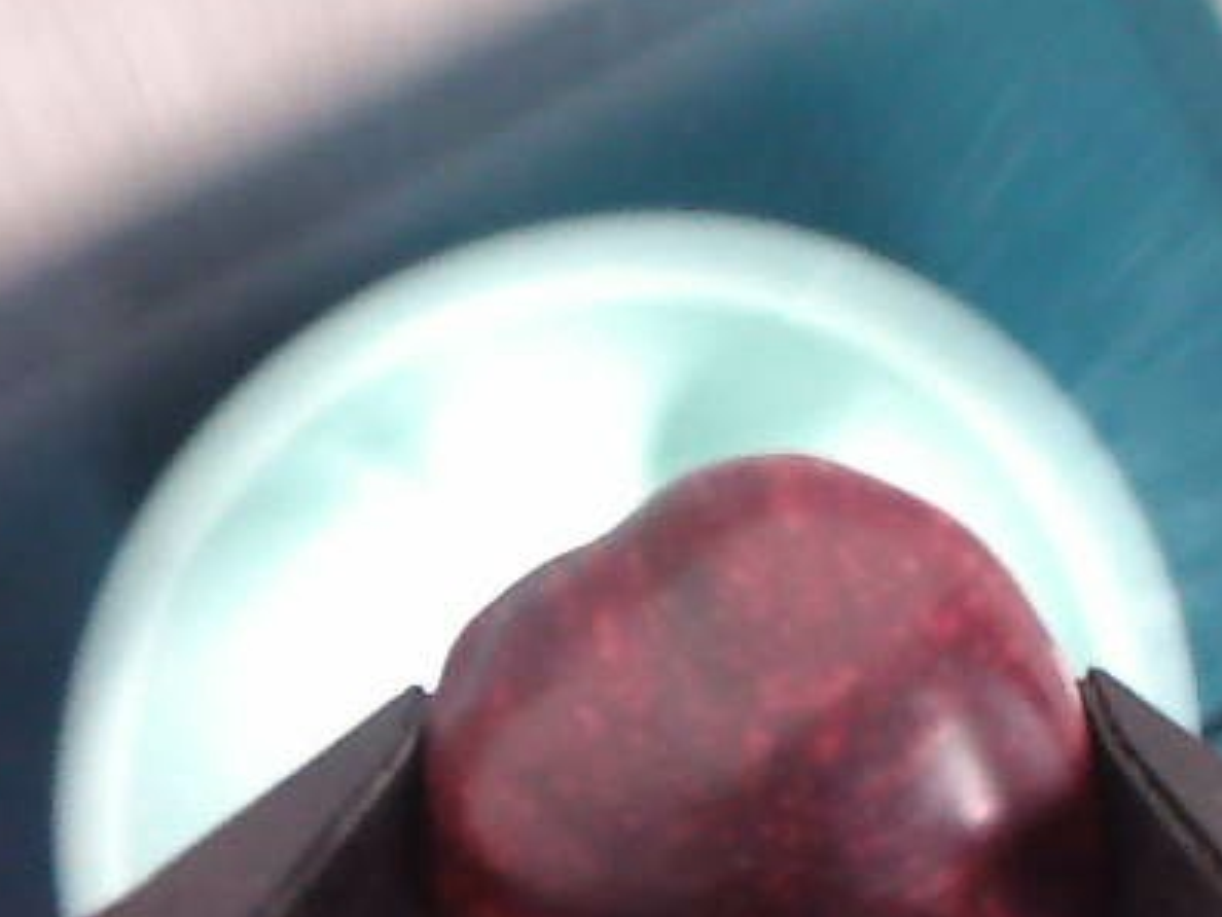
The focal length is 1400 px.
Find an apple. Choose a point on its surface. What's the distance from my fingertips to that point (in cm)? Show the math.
Where the fingertips would meet: pixel (775, 718), depth: about 12.3 cm
Apple: pixel (763, 850), depth: about 9.1 cm
Ahead = object depth - fingertip depth = 9.1 - 12.3 = -3.2 cm
Right of the fingertips: about -0.1 cm
Down from the fingertips: about 0.1 cm
Distance = sqrt(ahead^2 + right^2 + down^2) = sqrt((-3.2)^2 + (-0.1)^2 + 0.1^2) = 3.2 cm
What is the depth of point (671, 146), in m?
0.234
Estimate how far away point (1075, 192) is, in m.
0.243
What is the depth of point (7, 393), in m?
0.216
